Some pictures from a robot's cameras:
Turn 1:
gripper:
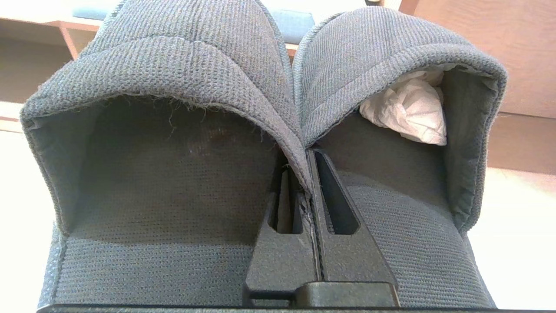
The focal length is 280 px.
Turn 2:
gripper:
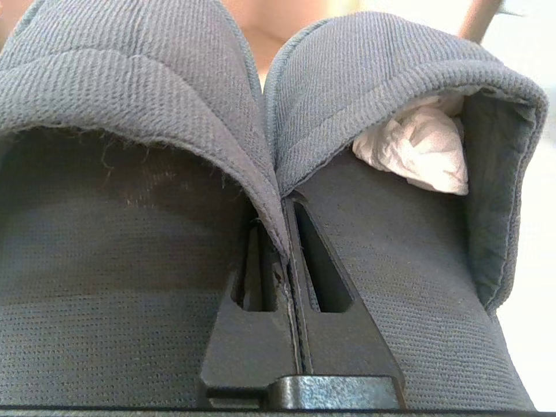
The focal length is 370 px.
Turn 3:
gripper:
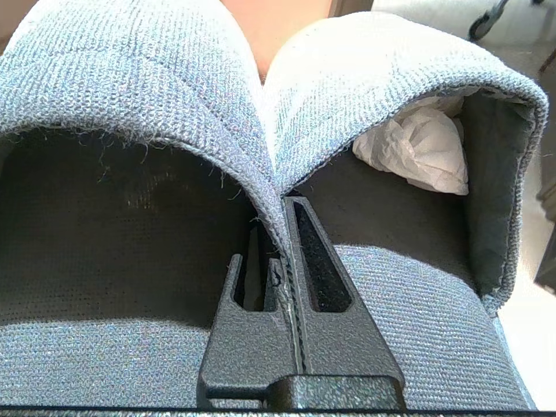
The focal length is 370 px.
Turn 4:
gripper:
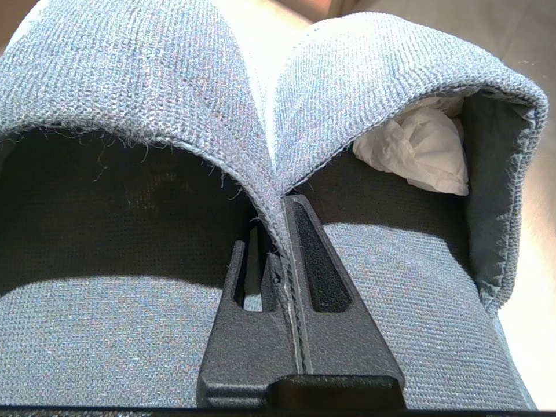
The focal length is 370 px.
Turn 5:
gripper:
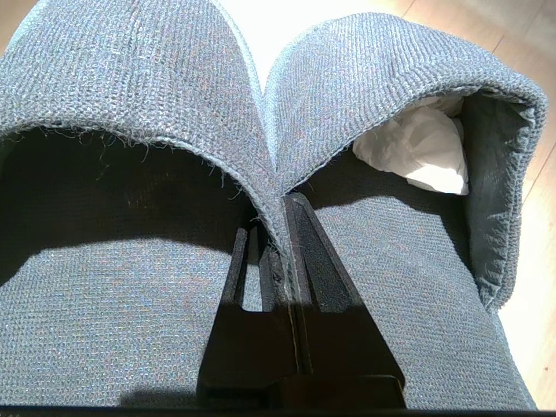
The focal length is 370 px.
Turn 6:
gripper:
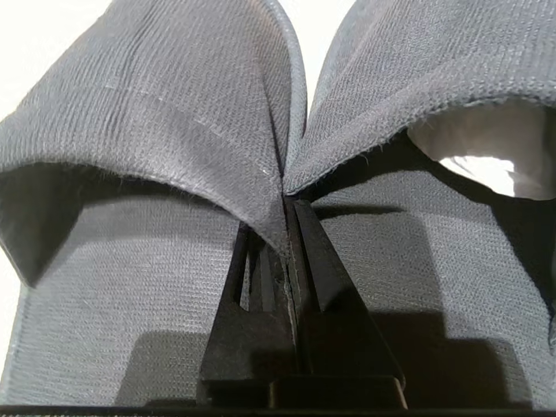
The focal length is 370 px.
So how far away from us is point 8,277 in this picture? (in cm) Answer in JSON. {"estimate_cm": 16.8}
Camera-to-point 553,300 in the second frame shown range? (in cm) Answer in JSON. {"estimate_cm": 91.2}
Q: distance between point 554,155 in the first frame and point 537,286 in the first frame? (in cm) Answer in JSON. {"estimate_cm": 60.9}
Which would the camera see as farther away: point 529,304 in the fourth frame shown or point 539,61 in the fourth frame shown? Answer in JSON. {"estimate": "point 539,61 in the fourth frame shown"}
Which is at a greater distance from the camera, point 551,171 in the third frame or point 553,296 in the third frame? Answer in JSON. {"estimate": "point 551,171 in the third frame"}
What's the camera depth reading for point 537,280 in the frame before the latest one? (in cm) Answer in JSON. {"estimate_cm": 71.5}
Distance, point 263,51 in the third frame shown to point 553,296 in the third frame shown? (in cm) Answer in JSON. {"estimate_cm": 99.1}
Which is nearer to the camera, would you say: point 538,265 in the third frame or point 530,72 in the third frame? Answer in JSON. {"estimate": "point 538,265 in the third frame"}
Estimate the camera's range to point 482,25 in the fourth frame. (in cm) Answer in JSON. {"estimate_cm": 111.8}
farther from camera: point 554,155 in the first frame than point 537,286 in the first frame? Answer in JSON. {"estimate": true}
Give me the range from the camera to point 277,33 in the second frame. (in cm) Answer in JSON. {"estimate_cm": 157.1}
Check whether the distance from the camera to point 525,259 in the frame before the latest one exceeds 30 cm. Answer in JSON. {"estimate": true}
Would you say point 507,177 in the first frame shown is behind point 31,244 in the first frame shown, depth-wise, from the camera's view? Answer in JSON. {"estimate": true}
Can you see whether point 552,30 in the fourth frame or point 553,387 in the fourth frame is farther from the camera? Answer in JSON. {"estimate": "point 552,30 in the fourth frame"}
